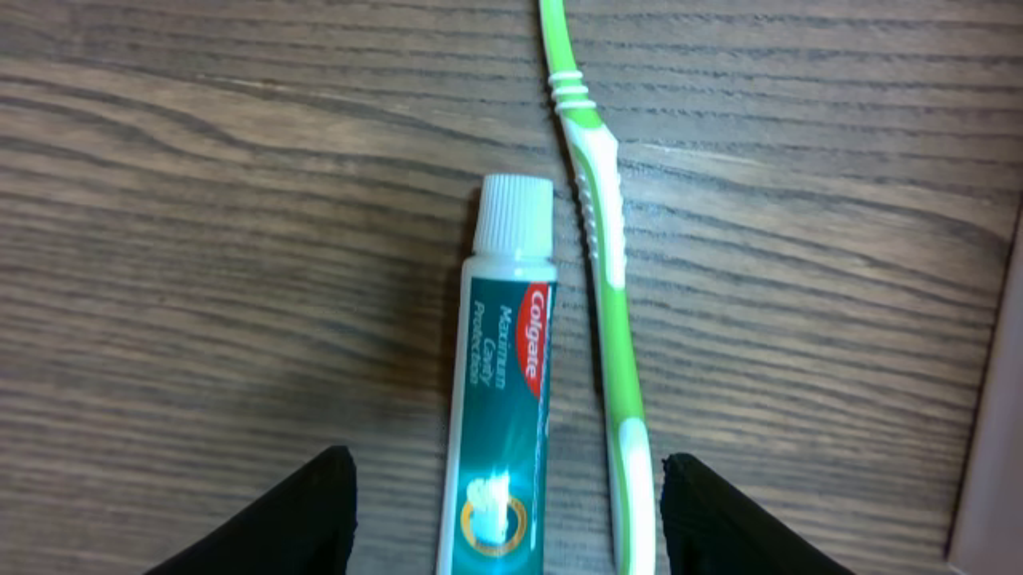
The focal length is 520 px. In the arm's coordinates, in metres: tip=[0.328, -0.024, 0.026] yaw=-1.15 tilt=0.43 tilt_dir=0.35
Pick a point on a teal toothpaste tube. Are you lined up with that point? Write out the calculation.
Teal toothpaste tube: at (496, 484)
Going straight down, the gripper lands at: (506, 446)
Offset right in the image ≈ -0.002 m
Offset up in the image ≈ -0.009 m
Image right, in the arm's axes = (cos(yaw), sin(yaw)) = (cos(-1.15), sin(-1.15)) = (0.408, -0.913)
Image up, in the arm's axes = (-sin(yaw), cos(yaw)) = (0.913, 0.408)
Move = offset right * image right + offset up * image up = -0.002 * (0.408, -0.913) + (-0.009) * (0.913, 0.408) = (-0.009, -0.002) m
Target = tip + move = (0.328, -0.024) + (-0.009, -0.002) = (0.319, -0.026) m
Length of the move = sqrt((-0.009)^2 + (-0.002)^2) = 0.009 m
Lined up (within 0.02 m)? 0.009 < 0.02, so yes
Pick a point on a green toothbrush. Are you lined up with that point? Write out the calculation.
Green toothbrush: at (587, 134)
Going straight down, the gripper lands at: (506, 446)
Offset right in the image ≈ 0.017 m
Offset up in the image ≈ 0.068 m
Image right, in the arm's axes = (cos(yaw), sin(yaw)) = (cos(-1.15), sin(-1.15)) = (0.408, -0.913)
Image up, in the arm's axes = (-sin(yaw), cos(yaw)) = (0.913, 0.408)
Move = offset right * image right + offset up * image up = 0.017 * (0.408, -0.913) + 0.068 * (0.913, 0.408) = (0.069, 0.012) m
Target = tip + move = (0.328, -0.024) + (0.069, 0.012) = (0.397, -0.012) m
Length of the move = sqrt(0.069^2 + 0.012^2) = 0.070 m
Lined up (within 0.02 m)? 0.070 >= 0.02, so no
